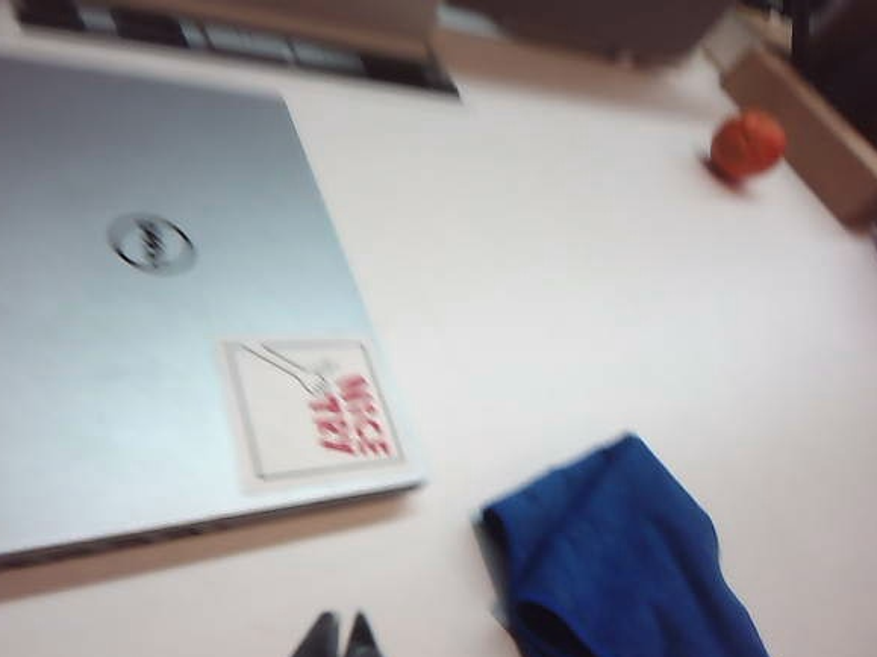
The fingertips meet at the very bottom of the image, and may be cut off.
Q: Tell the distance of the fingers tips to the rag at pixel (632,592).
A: 11.8 in
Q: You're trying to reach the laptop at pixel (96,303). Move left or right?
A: left
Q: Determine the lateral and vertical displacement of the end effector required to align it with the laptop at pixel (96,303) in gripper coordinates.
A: left: 5.7 in and down: 2.2 in
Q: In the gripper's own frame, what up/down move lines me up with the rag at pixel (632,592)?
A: down: 7.7 in
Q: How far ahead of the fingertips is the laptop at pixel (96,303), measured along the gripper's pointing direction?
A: 9.5 in
